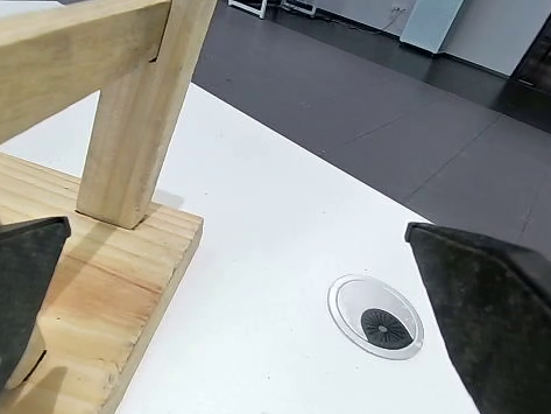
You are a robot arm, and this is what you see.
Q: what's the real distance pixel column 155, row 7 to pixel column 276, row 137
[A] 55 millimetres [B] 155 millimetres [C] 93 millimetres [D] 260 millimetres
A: [D] 260 millimetres
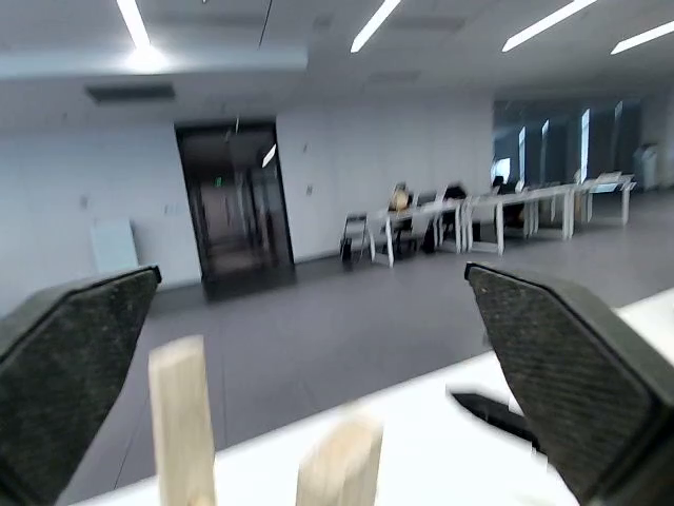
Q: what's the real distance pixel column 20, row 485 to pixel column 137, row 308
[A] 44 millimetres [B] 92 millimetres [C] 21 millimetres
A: [A] 44 millimetres
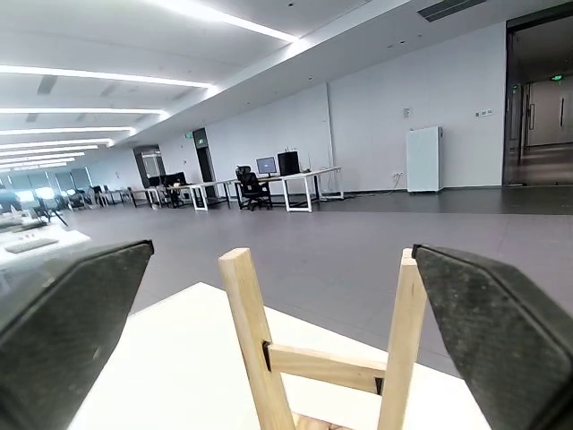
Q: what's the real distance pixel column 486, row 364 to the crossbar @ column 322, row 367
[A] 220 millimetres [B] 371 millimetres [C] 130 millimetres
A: [C] 130 millimetres
